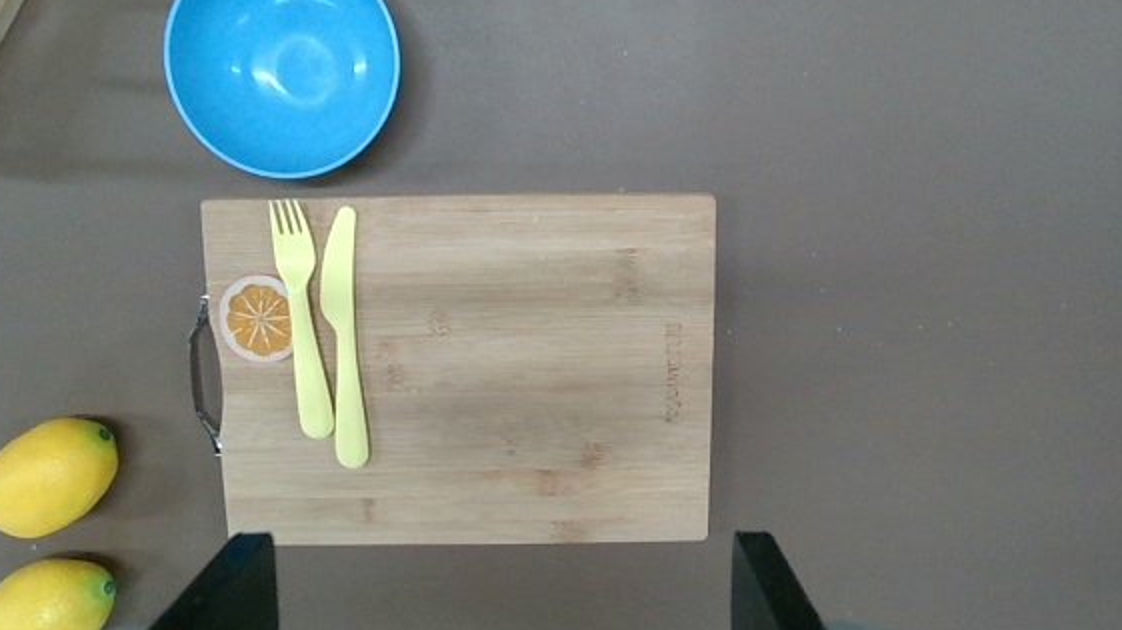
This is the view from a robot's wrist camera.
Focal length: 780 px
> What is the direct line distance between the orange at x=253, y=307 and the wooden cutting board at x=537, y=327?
7.2 inches
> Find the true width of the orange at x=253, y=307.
1.7 inches
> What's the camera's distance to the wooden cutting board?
19.9 inches
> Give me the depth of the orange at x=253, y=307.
19.5 inches
